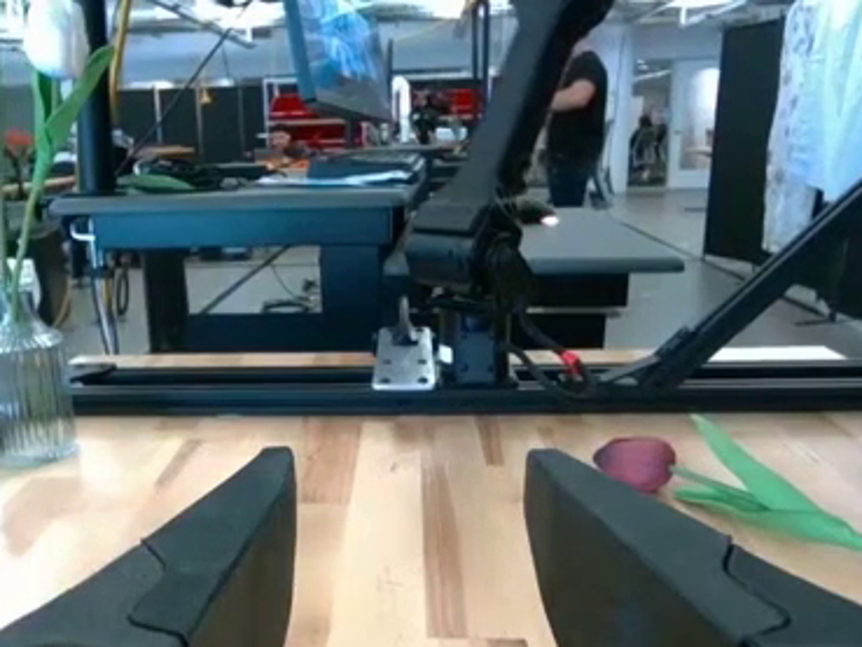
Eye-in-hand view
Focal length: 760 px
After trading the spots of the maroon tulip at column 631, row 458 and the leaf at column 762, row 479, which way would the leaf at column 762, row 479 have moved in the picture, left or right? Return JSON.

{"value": "left"}

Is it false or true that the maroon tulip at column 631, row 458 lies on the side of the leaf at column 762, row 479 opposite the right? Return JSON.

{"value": "true"}

